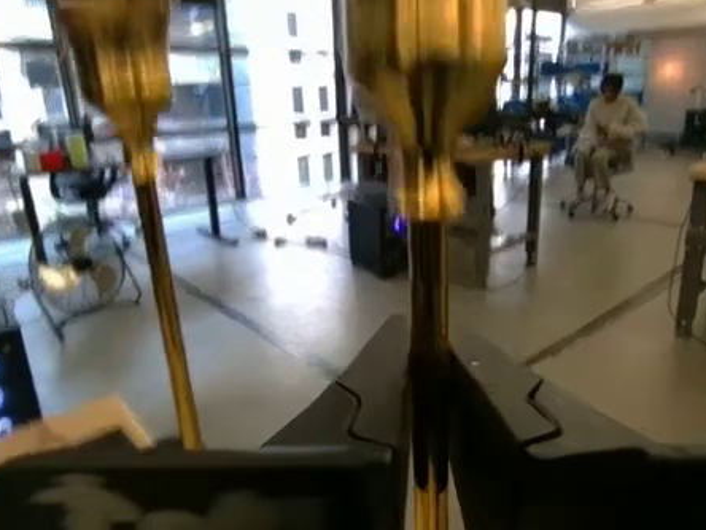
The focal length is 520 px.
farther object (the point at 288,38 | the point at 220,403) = point at 288,38
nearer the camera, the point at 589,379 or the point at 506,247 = point at 589,379
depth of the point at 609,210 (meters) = 4.64
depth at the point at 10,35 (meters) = 4.24
